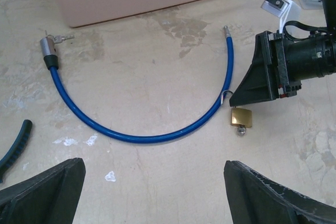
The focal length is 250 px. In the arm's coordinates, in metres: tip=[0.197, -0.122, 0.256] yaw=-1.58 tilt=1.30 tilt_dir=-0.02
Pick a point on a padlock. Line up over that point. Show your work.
Padlock: pixel (242, 116)
Where the gripper would land: (151, 212)
Error right in the image: about 0.157 m
Error up in the image: about 0.163 m
Image right, in the arm's axes = (cos(yaw), sin(yaw)) = (cos(-1.58), sin(-1.58)) = (-0.009, -1.000)
Image up, in the arm's axes = (-sin(yaw), cos(yaw)) = (1.000, -0.009)
Move = error right * image right + error up * image up = 0.157 * (-0.009, -1.000) + 0.163 * (1.000, -0.009) = (0.162, -0.158) m
Goal = tip + move = (0.197, -0.122) + (0.162, -0.158) = (0.359, -0.280) m
Distance to move = sqrt(0.162^2 + (-0.158)^2) = 0.226 m
Lined up before moving (within 0.02 m)? 0.226 >= 0.02, so no
